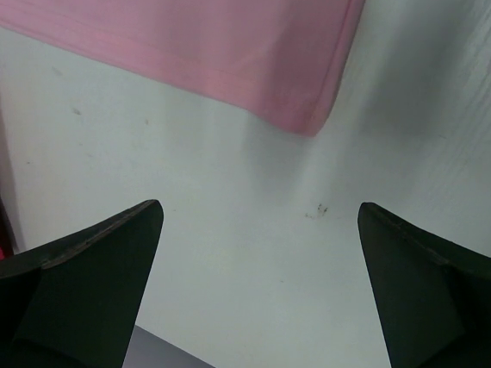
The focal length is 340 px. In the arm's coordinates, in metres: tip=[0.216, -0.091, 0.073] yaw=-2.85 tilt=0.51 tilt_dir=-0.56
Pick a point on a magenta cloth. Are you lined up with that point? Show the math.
Magenta cloth: pixel (250, 33)
Going straight down, the gripper lands at: (297, 153)
Offset right in the picture ≈ -0.026 m
Offset up in the picture ≈ 0.065 m
Picture right, in the arm's axes = (cos(yaw), sin(yaw)) = (cos(-2.85), sin(-2.85)) = (-0.958, -0.287)
Picture up, in the arm's axes = (-sin(yaw), cos(yaw)) = (0.287, -0.958)
Move = offset right × picture right + offset up × picture up = -0.026 × (-0.958, -0.287) + 0.065 × (0.287, -0.958) = (0.044, -0.055) m
Goal = tip + move = (0.216, -0.091) + (0.044, -0.055) = (0.260, -0.146) m
Length of the move = √(0.044² + (-0.055)²) = 0.070 m
Lined up (within 0.02 m)? 0.070 ≥ 0.02, so no
